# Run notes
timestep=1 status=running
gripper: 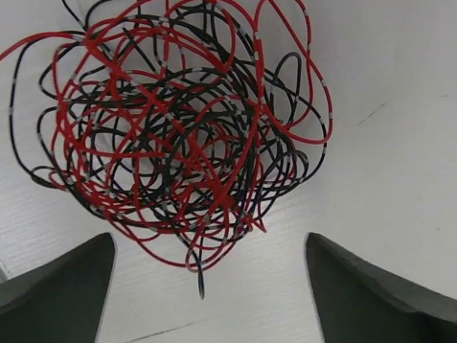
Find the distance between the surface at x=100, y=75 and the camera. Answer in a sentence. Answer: The range from the camera to the surface at x=100, y=75 is 0.186 metres.
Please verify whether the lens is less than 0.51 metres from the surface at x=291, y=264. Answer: yes
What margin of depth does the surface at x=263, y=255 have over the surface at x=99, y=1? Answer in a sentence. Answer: Compared with the surface at x=99, y=1, the surface at x=263, y=255 is farther from the lens by 0.041 metres.
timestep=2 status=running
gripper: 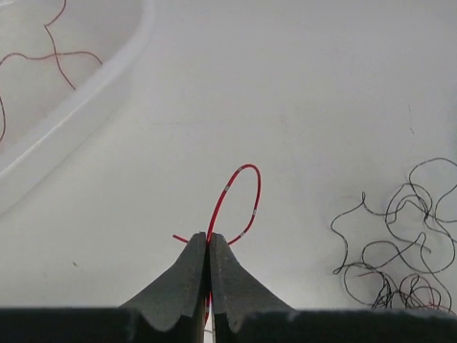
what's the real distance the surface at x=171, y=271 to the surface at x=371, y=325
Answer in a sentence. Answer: distance from the surface at x=171, y=271 to the surface at x=371, y=325 is roughly 0.073 metres
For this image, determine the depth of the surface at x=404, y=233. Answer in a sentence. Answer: Looking through the camera, the surface at x=404, y=233 is about 0.541 metres away.
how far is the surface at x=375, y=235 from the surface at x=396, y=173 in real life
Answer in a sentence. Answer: Measured in 3D, the distance from the surface at x=396, y=173 to the surface at x=375, y=235 is 0.108 metres.
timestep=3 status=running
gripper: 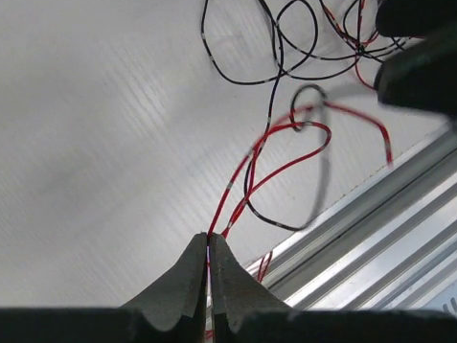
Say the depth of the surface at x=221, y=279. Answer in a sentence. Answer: The surface at x=221, y=279 is at a depth of 0.092 metres.
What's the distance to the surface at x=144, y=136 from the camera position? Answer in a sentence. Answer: Seen from the camera, the surface at x=144, y=136 lies at a depth of 0.228 metres.
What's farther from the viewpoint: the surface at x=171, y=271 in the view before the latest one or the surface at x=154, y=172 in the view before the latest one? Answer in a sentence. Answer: Of the two, the surface at x=171, y=271 in the view before the latest one and the surface at x=154, y=172 in the view before the latest one, the farther is the surface at x=154, y=172 in the view before the latest one.
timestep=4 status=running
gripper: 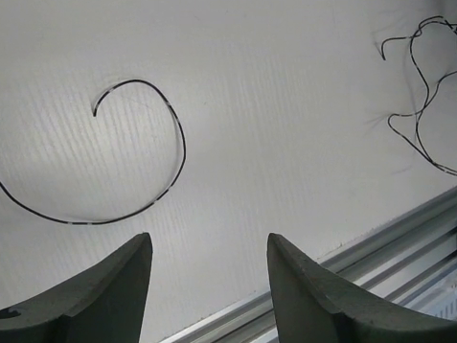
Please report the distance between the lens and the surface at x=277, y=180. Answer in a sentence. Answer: The surface at x=277, y=180 has a depth from the camera of 0.306 metres.
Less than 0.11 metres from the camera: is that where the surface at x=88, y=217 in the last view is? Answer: no
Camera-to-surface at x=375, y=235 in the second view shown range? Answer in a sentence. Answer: From the lens, the surface at x=375, y=235 in the second view shown is about 0.528 metres away.
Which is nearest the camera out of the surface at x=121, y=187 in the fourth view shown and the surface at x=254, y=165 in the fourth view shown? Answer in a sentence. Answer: Weighing the surface at x=121, y=187 in the fourth view shown against the surface at x=254, y=165 in the fourth view shown for camera distance, the nearer is the surface at x=121, y=187 in the fourth view shown.
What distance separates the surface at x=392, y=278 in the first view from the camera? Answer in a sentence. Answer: From where the picture was taken, the surface at x=392, y=278 in the first view is about 0.094 metres away.
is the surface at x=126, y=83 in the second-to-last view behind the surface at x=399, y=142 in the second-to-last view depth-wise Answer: no
